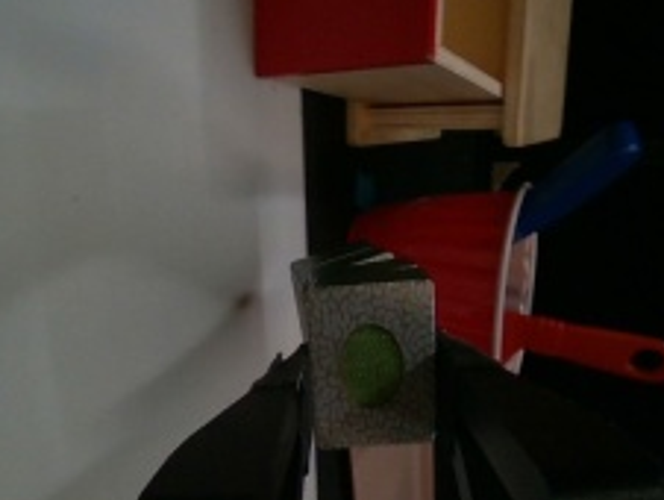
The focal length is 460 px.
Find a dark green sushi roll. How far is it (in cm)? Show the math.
Location: (371, 354)
Edge pixels: (339, 364), (403, 364)
Apparent size = 403 - 339 = 64 px
Physical size ≈ 1.8 cm
Distance from the camera = focal length × physical size / apparent size = 460 × 1.8 / 64 = 12.9 cm
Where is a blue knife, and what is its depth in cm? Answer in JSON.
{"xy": [574, 169], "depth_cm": 27.2}
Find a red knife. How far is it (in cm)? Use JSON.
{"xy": [603, 354], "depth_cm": 28.9}
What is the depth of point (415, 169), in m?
0.408
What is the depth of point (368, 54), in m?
0.202
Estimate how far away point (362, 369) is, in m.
0.129
